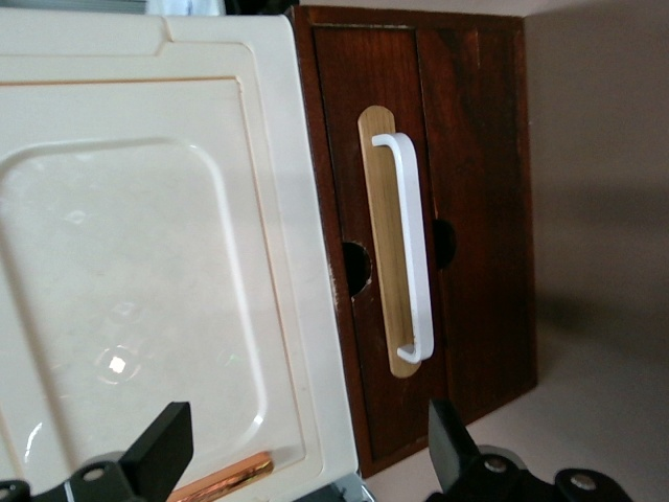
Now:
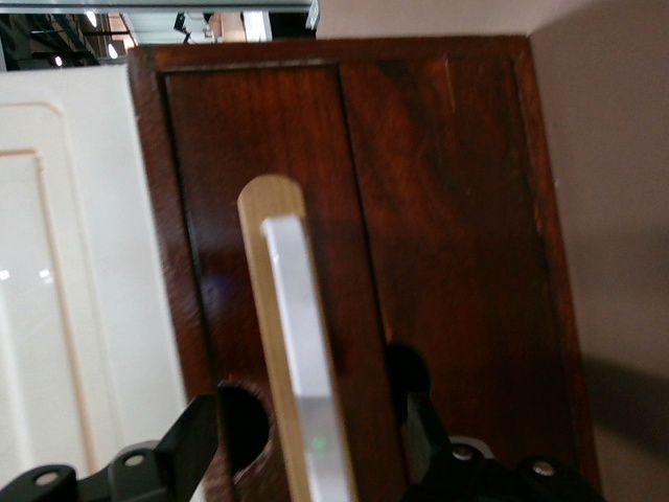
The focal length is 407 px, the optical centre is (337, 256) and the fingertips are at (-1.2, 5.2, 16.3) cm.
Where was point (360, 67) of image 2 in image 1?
[428, 33]
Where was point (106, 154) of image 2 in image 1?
[279, 83]
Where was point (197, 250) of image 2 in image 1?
[332, 154]
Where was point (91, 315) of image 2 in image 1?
[272, 193]
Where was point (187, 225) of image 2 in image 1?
[328, 136]
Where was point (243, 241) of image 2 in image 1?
[360, 149]
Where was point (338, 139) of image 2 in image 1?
[413, 83]
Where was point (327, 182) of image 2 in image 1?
[406, 112]
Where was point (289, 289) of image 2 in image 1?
[405, 176]
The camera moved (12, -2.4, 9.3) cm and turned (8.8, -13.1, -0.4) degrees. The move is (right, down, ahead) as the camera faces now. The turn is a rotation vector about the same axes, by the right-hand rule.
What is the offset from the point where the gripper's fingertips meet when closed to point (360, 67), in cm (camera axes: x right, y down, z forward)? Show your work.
In image 1: (428, 33)
Lens distortion: small
With the camera's turn undone = (428, 33) rotated by (-8.8, 13.1, 0.4) degrees = (524, 96)
Parallax in x = 524 − 360 = 164 px
Pixels from centre = 524 − 337 = 187 px
Depth = (focal length × move right − pixels from centre × move ahead) / parallax = (407 × 12 − 187 × 9.3) / 164 = (4884 − 1739.1) / 164 = 3144.9 / 164 = 19.2 cm
Right of the camera = (x − centre x) × depth / focal length = (360 − 337) × 19.2 / 407 = 1.1 cm
Down from the camera = (y − centre y) × depth / focal length = (67 − 256) × 19.2 / 407 = -8.9 cm
From the fingertips = (right, down, depth) − fingertips = (1.1, -8.9, 19.2) − (-1.2, 5.2, 16.3) = (2.3, -14.1, 2.9) cm
Between the fingers? no
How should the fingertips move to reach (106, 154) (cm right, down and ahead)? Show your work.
In image 1: (279, 83)
Lens distortion: small
With the camera's turn undone = (279, 83) rotated by (-8.8, 13.1, 0.4) degrees = (374, 154)
Parallax in x = 374 − 106 = 268 px
Pixels from centre = 374 − 337 = 37 px
Depth = (focal length × move right − pixels from centre × move ahead) / parallax = (407 × 12 − 37 × 9.3) / 268 = (4884 − 344.1) / 268 = 4539.9 / 268 = 16.9 cm
Right of the camera = (x − centre x) × depth / focal length = (106 − 337) × 16.9 / 407 = -9.6 cm
Down from the camera = (y − centre y) × depth / focal length = (154 − 256) × 16.9 / 407 = -4.2 cm
From the fingertips = (right, down, depth) − fingertips = (-9.6, -4.2, 16.9) − (-1.2, 5.2, 16.3) = (-8.4, -9.4, 0.6) cm
Between the fingers? no
